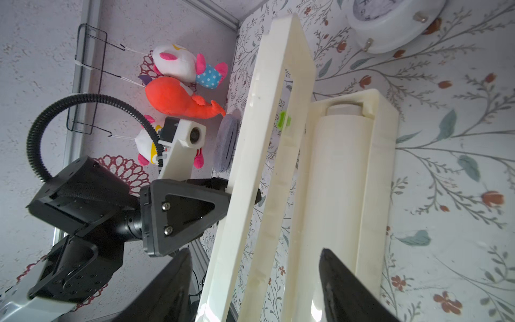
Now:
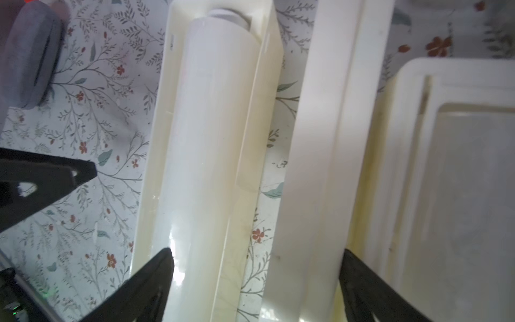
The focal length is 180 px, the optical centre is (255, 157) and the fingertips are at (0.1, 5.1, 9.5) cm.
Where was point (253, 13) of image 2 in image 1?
[363, 100]
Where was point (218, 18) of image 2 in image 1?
[339, 112]
